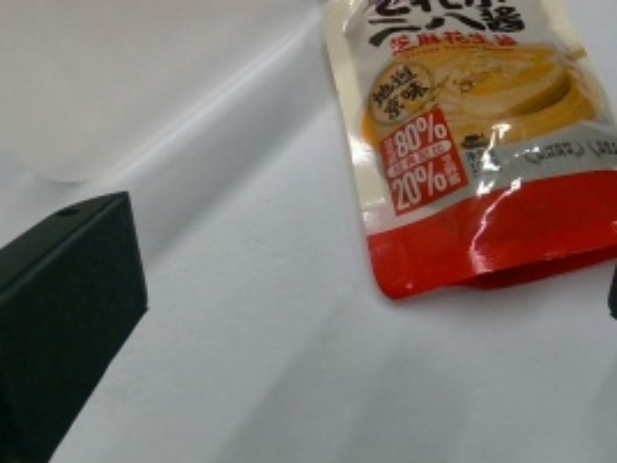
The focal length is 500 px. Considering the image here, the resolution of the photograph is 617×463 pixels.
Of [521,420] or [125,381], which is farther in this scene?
[125,381]

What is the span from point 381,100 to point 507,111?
42mm

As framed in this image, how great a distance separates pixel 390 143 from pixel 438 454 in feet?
0.299

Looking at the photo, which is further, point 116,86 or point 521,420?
point 116,86

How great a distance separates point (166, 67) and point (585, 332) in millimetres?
154

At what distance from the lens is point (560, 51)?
0.165 meters

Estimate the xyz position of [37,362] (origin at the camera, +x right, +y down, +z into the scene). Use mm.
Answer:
(-35, 17, 67)

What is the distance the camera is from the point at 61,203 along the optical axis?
7.33 inches

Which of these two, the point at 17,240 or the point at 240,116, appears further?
the point at 240,116

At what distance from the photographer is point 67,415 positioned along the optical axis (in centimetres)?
7.3

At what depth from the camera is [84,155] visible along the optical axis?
175 mm

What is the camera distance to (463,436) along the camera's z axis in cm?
12.3

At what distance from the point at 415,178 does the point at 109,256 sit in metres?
0.093

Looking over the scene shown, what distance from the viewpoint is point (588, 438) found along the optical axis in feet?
0.386

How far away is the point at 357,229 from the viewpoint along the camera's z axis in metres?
0.158

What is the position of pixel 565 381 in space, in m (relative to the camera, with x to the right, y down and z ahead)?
(0.067, 0.039, 0.125)

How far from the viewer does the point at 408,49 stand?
0.555 feet

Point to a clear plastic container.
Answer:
(86, 42)
